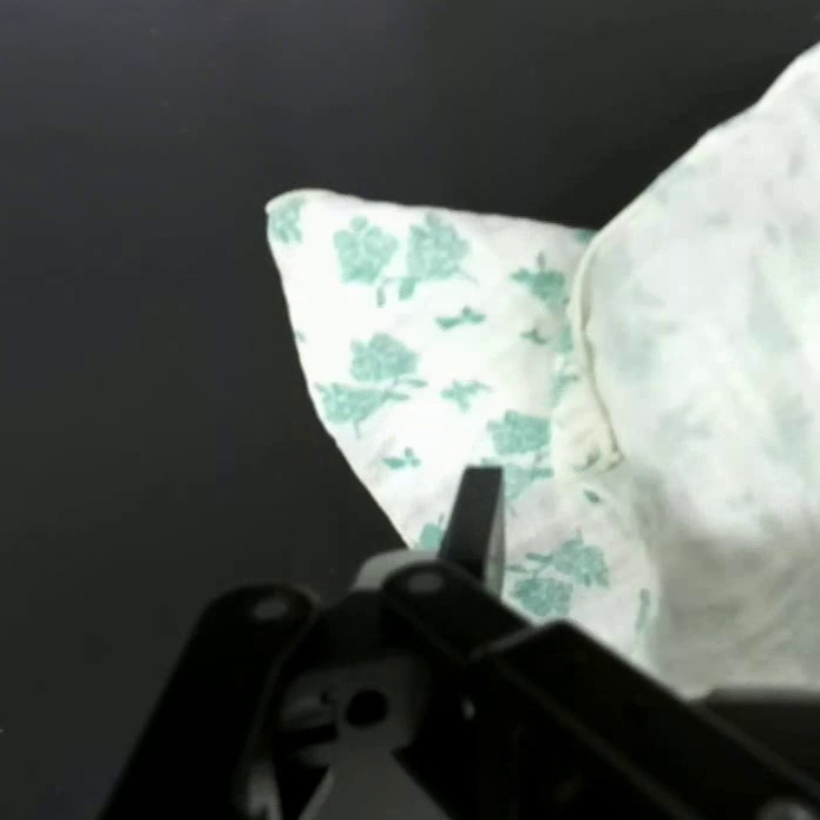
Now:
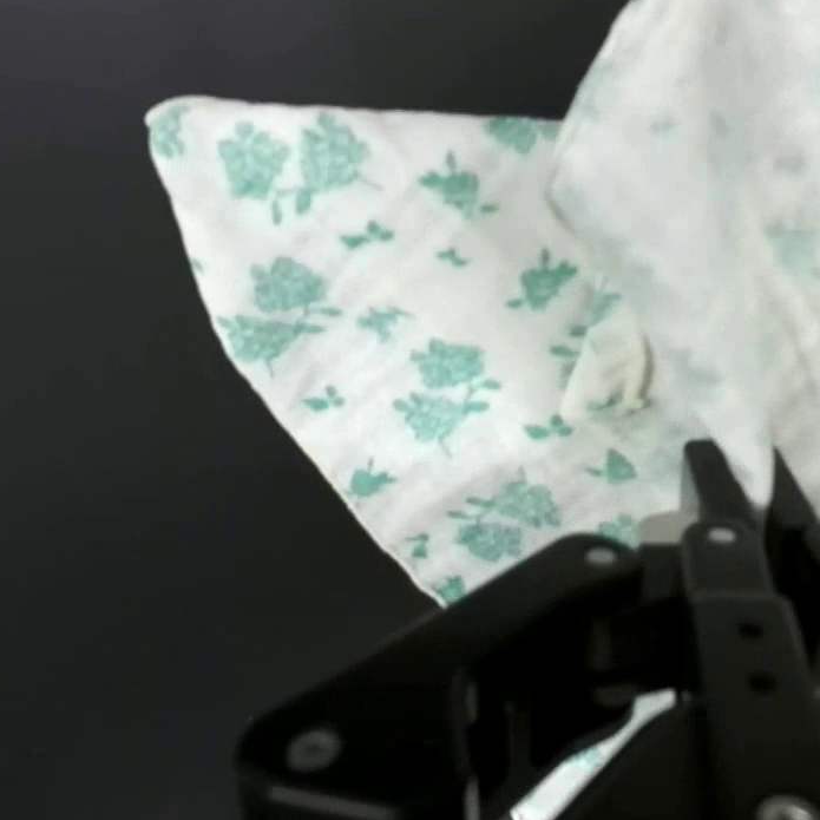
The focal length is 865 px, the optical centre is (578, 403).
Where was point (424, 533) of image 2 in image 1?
hidden
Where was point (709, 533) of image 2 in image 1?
on the gripper
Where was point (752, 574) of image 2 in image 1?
on the gripper
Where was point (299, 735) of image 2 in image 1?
on the gripper
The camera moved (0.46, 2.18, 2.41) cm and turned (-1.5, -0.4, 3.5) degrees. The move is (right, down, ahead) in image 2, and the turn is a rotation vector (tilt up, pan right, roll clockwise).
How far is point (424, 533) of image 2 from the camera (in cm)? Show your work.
Same point in image 1: hidden, so can't triangulate
Depth by eye ≈ 18.0 cm
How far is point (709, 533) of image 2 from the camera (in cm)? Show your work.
Same point in image 1: it moves with the camera, so can't triangulate
Depth by eye ≈ 12.8 cm
